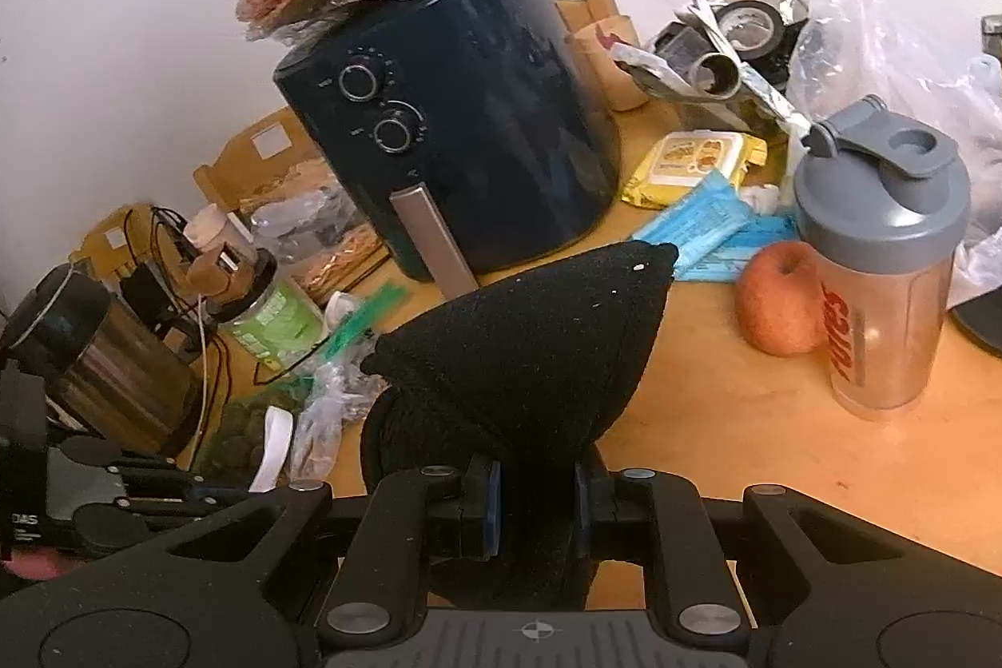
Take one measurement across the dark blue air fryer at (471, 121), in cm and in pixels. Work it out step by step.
Real size ~ 23.5 cm
Edges: (353, 196), (574, 58)
Size in pixels = sqrt((574 - 353)**2 + (196 - 58)**2) = 261 px
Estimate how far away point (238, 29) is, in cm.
78.2
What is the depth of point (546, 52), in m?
0.474
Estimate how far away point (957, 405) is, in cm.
30.4
